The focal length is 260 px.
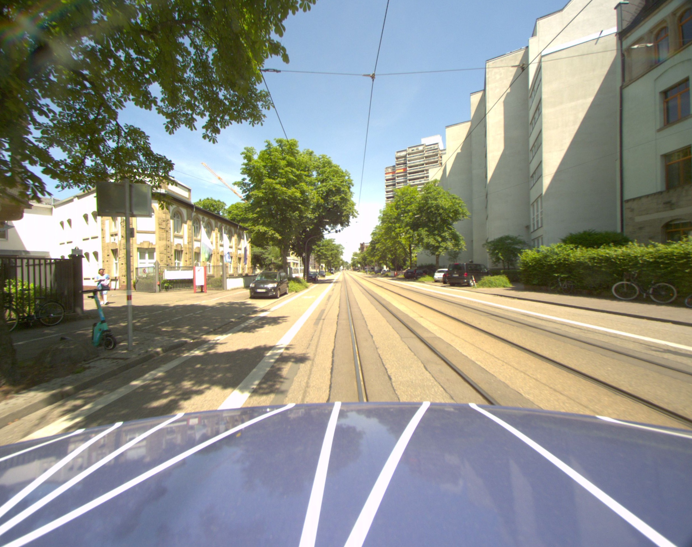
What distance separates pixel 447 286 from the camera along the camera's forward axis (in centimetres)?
2218

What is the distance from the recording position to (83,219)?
23628 millimetres

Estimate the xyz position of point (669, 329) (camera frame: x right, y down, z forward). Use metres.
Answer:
(8.05, 1.40, 6.79)

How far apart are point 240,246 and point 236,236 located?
2499 millimetres

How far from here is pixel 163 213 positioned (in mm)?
7951

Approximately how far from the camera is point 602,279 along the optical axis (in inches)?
464

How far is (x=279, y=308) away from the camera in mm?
12060

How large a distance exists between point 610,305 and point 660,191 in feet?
34.2

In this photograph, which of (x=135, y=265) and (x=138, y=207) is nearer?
(x=138, y=207)

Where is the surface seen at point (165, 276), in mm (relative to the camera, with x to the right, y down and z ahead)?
(-12626, 248, 17946)

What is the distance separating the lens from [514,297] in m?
13.6

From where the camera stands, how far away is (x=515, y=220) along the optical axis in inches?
1188

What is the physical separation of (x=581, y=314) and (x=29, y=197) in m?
13.9

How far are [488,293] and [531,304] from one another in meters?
4.87

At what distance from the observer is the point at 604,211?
21.5 meters

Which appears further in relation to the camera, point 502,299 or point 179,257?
point 179,257

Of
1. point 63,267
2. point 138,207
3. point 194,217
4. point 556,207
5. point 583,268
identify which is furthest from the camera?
point 194,217

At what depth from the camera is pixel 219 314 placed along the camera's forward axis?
410 inches

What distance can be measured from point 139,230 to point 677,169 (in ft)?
113

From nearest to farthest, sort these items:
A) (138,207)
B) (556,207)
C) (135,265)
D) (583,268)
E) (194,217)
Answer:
1. (138,207)
2. (583,268)
3. (135,265)
4. (556,207)
5. (194,217)

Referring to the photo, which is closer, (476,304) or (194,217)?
(476,304)

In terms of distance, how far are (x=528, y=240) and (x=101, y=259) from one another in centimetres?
3958

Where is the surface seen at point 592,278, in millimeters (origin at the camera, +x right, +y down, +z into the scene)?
(11170, 236, 12232)
